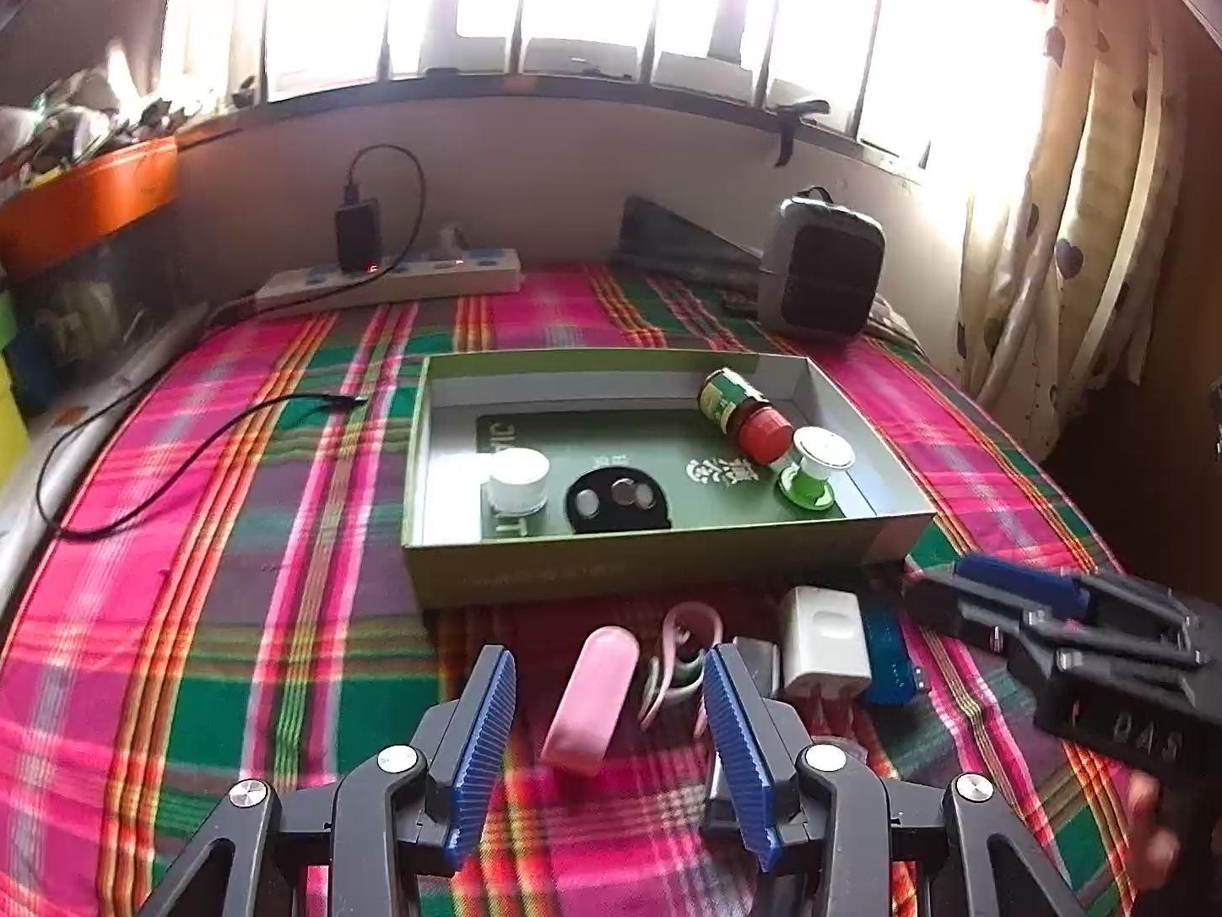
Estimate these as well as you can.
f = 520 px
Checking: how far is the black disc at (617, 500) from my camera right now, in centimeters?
The camera is 21.4 cm from the black disc at (617, 500).
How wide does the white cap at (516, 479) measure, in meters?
It measures about 0.025 m.
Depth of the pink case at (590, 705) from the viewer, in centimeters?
The camera is 14.9 cm from the pink case at (590, 705).
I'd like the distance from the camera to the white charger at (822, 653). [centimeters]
17.4 cm, roughly.
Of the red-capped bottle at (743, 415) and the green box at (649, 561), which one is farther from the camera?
the red-capped bottle
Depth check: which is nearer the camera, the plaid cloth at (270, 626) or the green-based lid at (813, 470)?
The plaid cloth is nearer.
